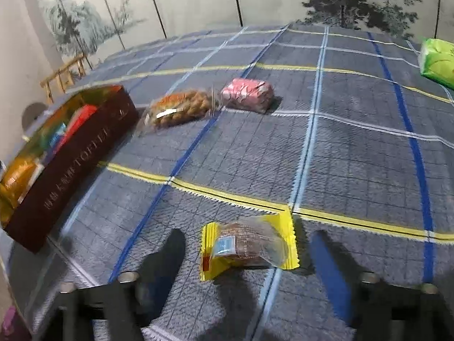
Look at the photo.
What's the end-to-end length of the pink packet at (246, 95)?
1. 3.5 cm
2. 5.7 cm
2.
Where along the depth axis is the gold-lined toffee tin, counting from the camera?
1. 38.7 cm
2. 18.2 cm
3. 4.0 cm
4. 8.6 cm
2.
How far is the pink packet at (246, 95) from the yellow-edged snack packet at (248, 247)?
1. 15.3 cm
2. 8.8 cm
1.
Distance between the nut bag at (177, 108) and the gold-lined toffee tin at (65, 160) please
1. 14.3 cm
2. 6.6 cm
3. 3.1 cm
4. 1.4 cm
1.
